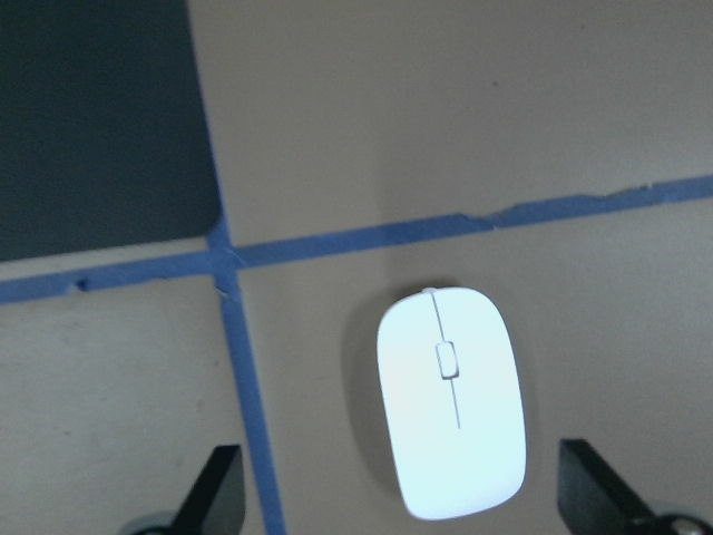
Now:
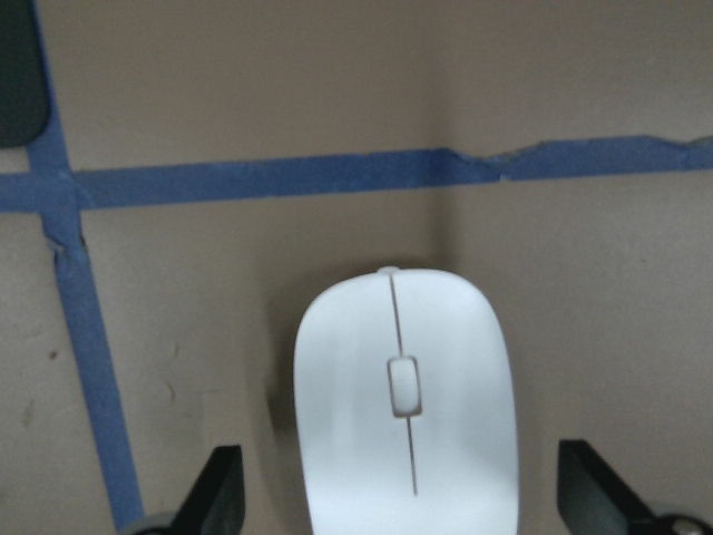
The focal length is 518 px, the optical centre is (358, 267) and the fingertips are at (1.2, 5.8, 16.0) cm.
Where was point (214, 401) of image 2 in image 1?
[320, 385]
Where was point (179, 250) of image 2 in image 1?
[298, 290]
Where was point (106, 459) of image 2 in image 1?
[250, 432]
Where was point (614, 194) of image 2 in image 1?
[564, 231]
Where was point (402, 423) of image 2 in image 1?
[447, 383]
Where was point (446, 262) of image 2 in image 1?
[464, 283]
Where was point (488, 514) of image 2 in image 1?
[506, 439]
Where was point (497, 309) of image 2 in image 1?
[500, 309]
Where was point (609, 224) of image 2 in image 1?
[564, 249]
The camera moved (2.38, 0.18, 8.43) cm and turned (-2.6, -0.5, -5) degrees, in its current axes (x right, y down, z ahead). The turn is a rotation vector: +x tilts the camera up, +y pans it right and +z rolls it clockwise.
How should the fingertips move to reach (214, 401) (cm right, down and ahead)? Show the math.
Match in image 1: (320, 385)
Lens distortion: small
With the camera's turn undone = (320, 385) rotated by (2.6, 0.5, 5) degrees = (316, 357)
Parallax in x = 316 - 214 = 102 px
Pixels from centre = 316 - 358 = -42 px
Depth = (focal length * move right - pixels from centre * move ahead) / parallax = (518 * 2.38 - (-42) * 8.43) / 102 = (1232.84 - (-354.06)) / 102 = 1586.9 / 102 = 15.6 cm
Right of the camera = (x - centre x) * depth / focal length = (214 - 358) * 15.6 / 518 = -4.3 cm
Down from the camera = (y - centre y) * depth / focal length = (401 - 267) * 15.6 / 518 = 4.0 cm
From the fingertips = (right, down, depth) - fingertips = (-4.3, 4.0, 15.6) - (1.2, 5.8, 16.0) = (-5.5, -1.8, -0.4) cm
Between the fingers? no
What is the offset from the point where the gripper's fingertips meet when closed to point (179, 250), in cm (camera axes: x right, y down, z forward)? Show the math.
Match in image 1: (298, 290)
Lens distortion: small
With the camera's turn undone = (298, 290) rotated by (2.6, 0.5, 5) degrees = (302, 261)
Parallax in x = 302 - 179 = 123 px
Pixels from centre = 302 - 358 = -56 px
Depth = (focal length * move right - pixels from centre * move ahead) / parallax = (518 * 2.38 - (-56) * 8.43) / 123 = (1232.84 - (-472.08)) / 123 = 1704.92 / 123 = 13.9 cm
Right of the camera = (x - centre x) * depth / focal length = (179 - 358) * 13.9 / 518 = -4.8 cm
Down from the camera = (y - centre y) * depth / focal length = (250 - 267) * 13.9 / 518 = -0.5 cm
From the fingertips = (right, down, depth) - fingertips = (-4.8, -0.5, 13.9) - (1.2, 5.8, 16.0) = (-6.0, -6.3, -2.1) cm
Between the fingers? no
